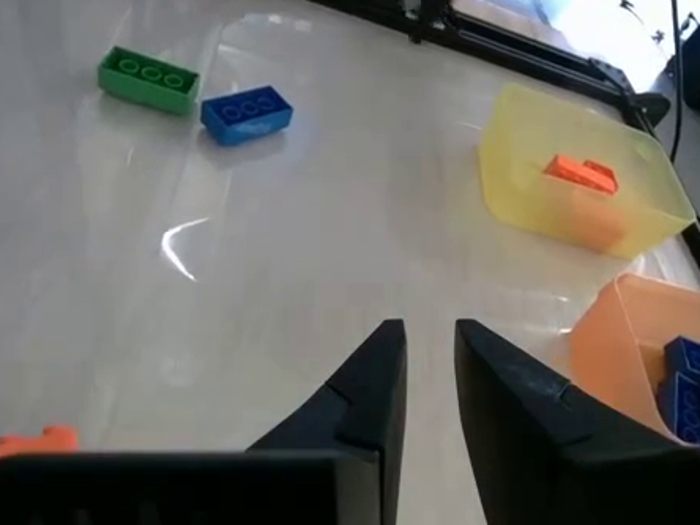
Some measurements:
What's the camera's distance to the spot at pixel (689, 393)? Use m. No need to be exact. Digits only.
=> 0.36
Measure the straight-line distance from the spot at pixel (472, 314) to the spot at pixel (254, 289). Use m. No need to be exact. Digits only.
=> 0.16
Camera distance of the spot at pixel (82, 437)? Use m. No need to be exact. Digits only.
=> 0.25
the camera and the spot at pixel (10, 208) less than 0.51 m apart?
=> Yes.
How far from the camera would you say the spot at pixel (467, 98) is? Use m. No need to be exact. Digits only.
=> 0.56
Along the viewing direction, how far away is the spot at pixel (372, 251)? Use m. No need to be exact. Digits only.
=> 0.38
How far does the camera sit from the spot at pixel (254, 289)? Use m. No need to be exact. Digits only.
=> 0.33
